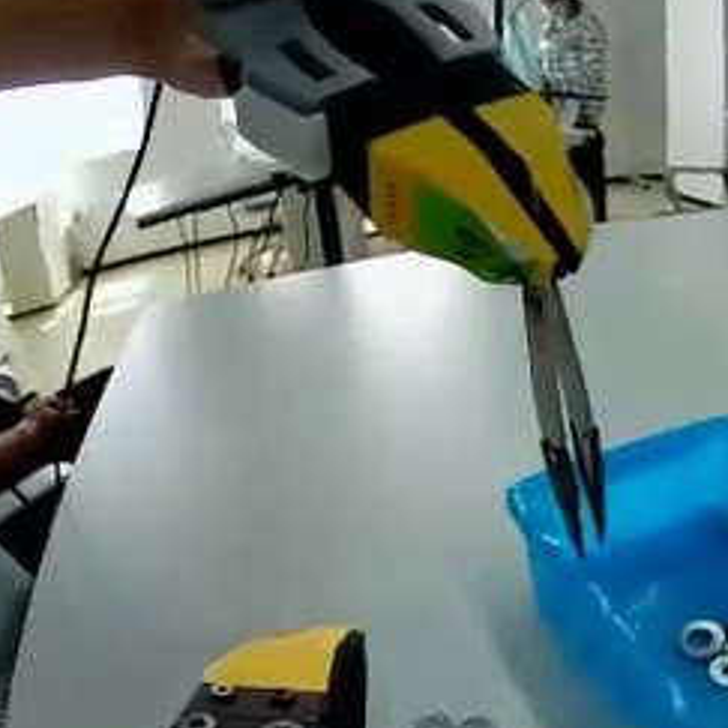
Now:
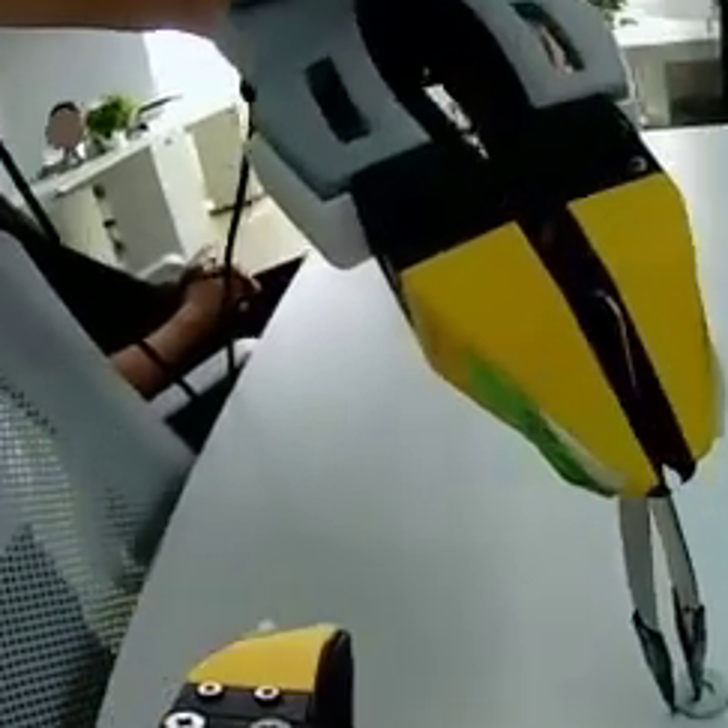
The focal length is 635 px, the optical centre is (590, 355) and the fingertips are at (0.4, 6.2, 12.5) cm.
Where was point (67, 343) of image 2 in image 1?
out of view
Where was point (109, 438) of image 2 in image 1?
out of view
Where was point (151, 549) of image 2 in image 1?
[11, 662]
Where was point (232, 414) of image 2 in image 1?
[62, 526]
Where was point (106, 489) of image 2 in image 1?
out of view
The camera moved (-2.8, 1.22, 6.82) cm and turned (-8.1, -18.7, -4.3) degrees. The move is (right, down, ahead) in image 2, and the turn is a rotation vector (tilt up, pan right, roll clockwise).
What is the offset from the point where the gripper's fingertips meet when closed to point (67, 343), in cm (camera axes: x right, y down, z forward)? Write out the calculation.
Same point in image 1: out of view, so can't triangulate
Depth by eye ≈ 21.8 cm
Right of the camera ≈ -24.0 cm
Down from the camera ≈ -0.6 cm
From the fingertips = (right, down, depth) − fingertips = (-24.0, -0.6, 21.8) − (0.4, 6.2, 12.5) = (-24.4, -6.8, 9.3) cm
Between the fingers? no
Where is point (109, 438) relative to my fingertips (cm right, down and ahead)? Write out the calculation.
Same point in image 1: out of view, so can't triangulate
Depth by eye ≈ 22.7 cm
Right of the camera ≈ -22.0 cm
Down from the camera ≈ 3.8 cm
From the fingertips = (right, down, depth) − fingertips = (-22.0, 3.8, 22.7) − (0.4, 6.2, 12.5) = (-22.4, -2.4, 10.2) cm
Between the fingers? no
